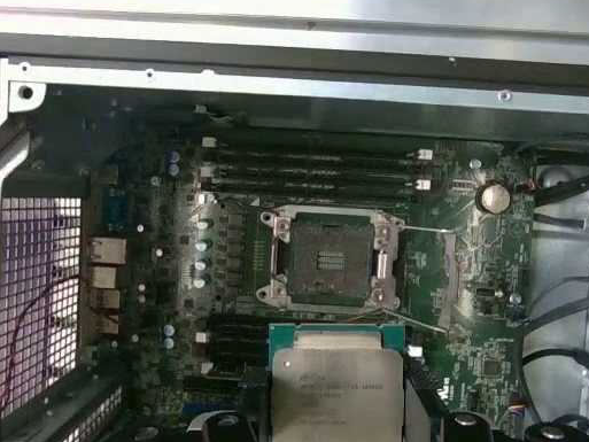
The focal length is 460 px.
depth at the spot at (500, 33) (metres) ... 0.338
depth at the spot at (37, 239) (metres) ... 0.251
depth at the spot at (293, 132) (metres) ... 0.326
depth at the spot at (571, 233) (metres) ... 0.335
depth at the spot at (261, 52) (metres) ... 0.175
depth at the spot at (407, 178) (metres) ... 0.320
